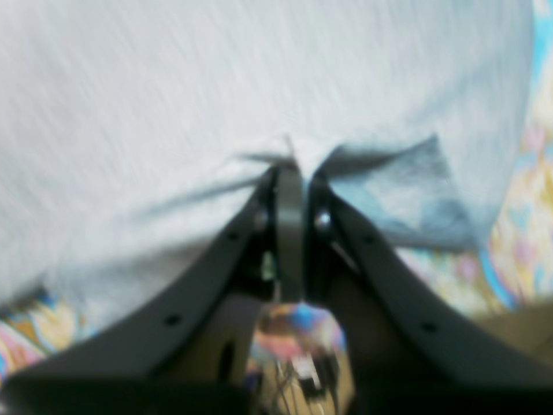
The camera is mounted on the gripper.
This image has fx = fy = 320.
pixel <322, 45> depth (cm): 16
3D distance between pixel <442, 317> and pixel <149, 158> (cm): 17
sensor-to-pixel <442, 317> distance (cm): 6
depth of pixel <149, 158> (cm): 19
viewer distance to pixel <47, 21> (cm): 19
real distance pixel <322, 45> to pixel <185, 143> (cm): 9
